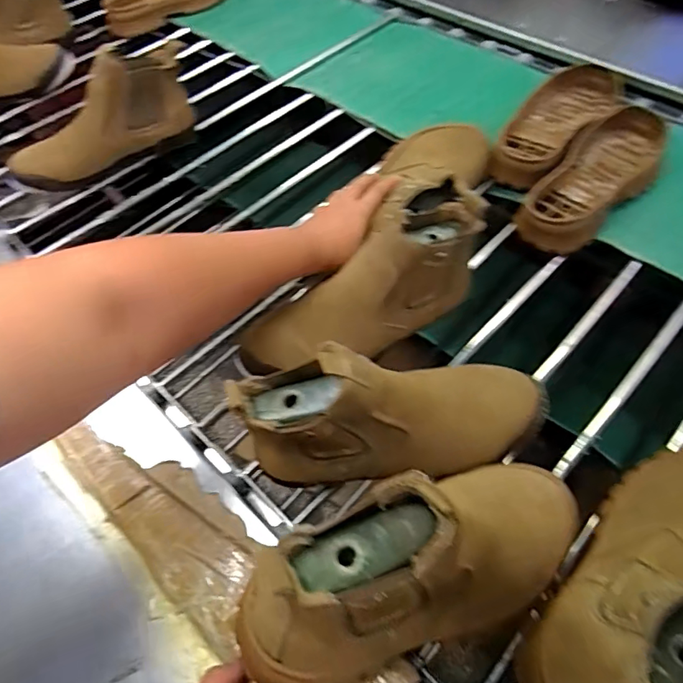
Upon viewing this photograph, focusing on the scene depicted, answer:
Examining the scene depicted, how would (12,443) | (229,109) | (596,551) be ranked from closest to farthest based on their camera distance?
(12,443)
(596,551)
(229,109)

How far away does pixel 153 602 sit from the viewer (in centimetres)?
38.7

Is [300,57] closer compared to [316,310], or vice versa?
[316,310]

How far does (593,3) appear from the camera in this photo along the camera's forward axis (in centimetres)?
95.8

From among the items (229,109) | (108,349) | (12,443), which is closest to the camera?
(12,443)

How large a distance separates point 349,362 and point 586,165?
53.2cm

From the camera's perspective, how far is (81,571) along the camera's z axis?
40.4 centimetres

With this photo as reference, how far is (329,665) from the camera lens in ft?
0.999

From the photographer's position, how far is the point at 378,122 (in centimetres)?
80.3

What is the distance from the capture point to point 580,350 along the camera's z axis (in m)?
0.932

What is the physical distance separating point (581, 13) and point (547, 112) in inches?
14.59

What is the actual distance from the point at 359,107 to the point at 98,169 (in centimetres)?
42.0

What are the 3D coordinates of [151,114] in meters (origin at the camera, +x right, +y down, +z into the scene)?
(-0.274, -0.328, 0.717)

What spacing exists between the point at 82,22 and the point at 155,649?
1205mm

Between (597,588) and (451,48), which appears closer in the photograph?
(597,588)

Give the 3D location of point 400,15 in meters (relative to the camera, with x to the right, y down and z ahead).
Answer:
(0.121, -0.665, 1.009)

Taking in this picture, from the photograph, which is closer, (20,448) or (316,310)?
(20,448)

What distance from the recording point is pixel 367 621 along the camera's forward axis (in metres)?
0.302

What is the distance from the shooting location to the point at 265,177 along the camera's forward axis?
74.6 centimetres

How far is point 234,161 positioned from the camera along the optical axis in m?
0.780

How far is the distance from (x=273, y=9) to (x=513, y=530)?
1.122 meters

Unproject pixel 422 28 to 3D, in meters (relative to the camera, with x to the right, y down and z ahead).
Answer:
(0.158, -0.614, 0.972)

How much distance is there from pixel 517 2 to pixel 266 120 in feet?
2.076
